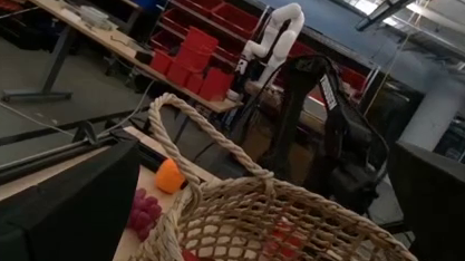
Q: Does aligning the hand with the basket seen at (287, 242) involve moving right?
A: Yes.
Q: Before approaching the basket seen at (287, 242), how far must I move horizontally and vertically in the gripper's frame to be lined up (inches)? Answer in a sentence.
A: It's 2in to the right and 11in down in the gripper's frame.
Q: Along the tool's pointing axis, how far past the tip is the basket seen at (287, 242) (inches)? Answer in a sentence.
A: The forward distance from the fingertips along the gripper's axis to the basket seen at (287, 242) is 11in.
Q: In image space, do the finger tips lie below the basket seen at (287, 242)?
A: No.
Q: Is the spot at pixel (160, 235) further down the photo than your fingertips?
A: Yes.
